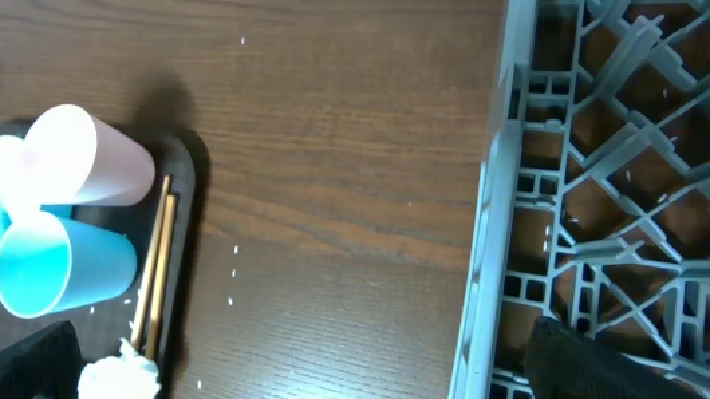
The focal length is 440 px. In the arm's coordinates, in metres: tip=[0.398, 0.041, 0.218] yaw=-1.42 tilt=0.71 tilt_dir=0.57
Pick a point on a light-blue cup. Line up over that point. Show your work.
Light-blue cup: pixel (47, 285)
Spot straight below the gripper: (415, 309)
Gap right in the picture ≈ -0.278 m
Gap up in the picture ≈ 0.016 m
Picture right, in the arm's axes = (cos(yaw), sin(yaw)) = (cos(-1.42), sin(-1.42)) = (0.150, -0.989)
Picture up, in the arm's axes = (-sin(yaw), cos(yaw)) = (0.989, 0.150)
Move = gap right * picture right + gap up * picture up = -0.278 * (0.150, -0.989) + 0.016 * (0.989, 0.150) = (-0.026, 0.277) m
New position = tip + move = (0.398, 0.041) + (-0.026, 0.277) = (0.372, 0.318) m
Length of the move = sqrt((-0.026)^2 + 0.277^2) = 0.278 m
Lined up to begin with (within 0.02 m)? 0.278 >= 0.02, so no
